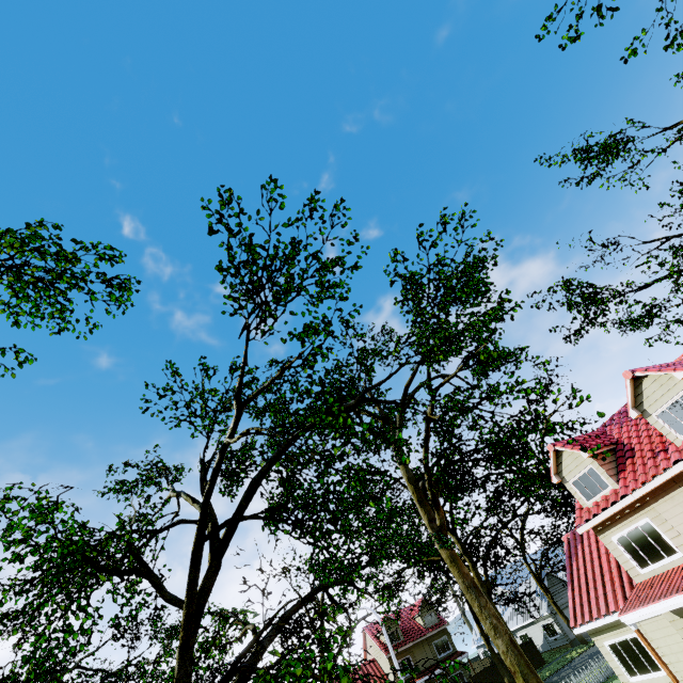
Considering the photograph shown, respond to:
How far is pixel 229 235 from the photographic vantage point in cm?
586

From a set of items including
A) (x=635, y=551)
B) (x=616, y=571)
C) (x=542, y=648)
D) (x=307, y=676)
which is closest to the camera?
(x=307, y=676)

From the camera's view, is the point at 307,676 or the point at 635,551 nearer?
the point at 307,676

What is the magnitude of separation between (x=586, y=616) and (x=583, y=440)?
8177mm

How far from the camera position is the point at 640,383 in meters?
13.2

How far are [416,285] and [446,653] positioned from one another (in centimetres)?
4311

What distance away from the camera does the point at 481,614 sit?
18.6 metres

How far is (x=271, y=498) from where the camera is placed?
441 inches

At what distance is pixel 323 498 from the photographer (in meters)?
8.09

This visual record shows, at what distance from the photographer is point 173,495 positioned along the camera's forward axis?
1038 centimetres

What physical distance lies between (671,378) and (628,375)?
48.2 inches

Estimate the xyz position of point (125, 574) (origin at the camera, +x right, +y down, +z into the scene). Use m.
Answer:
(-4.49, 4.85, 7.10)

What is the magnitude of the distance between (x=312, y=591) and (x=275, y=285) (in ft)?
24.8

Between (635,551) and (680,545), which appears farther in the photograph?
(635,551)

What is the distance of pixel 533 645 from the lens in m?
35.9

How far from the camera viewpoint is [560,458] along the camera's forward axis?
53.2ft

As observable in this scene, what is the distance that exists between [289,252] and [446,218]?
47.7 ft

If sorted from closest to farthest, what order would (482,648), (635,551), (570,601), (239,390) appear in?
(239,390) < (635,551) < (570,601) < (482,648)

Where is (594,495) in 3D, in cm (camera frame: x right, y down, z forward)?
(1113, 677, 1499)

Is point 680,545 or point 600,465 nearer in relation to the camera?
point 680,545

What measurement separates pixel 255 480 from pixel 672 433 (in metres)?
14.7

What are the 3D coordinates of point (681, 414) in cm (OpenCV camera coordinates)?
(1211, 260, 1216)

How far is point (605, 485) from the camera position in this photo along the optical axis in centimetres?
1457
